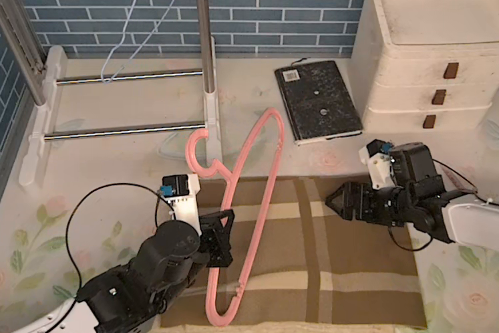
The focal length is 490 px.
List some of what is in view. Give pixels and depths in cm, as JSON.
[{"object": "metal clothes rack", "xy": [45, 76], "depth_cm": 114.2}, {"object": "black notebook", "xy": [319, 103], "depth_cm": 111.2}, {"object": "white drawer cabinet", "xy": [434, 50], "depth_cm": 90.4}]
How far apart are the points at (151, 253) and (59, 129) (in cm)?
60.9
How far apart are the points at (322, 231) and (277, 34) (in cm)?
51.6
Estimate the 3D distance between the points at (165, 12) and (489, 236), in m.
0.637
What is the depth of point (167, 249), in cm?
58.8
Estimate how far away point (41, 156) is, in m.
1.010
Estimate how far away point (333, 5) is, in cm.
115.2
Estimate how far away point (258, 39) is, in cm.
123.3
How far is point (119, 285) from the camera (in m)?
0.617
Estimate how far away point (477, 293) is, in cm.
86.7
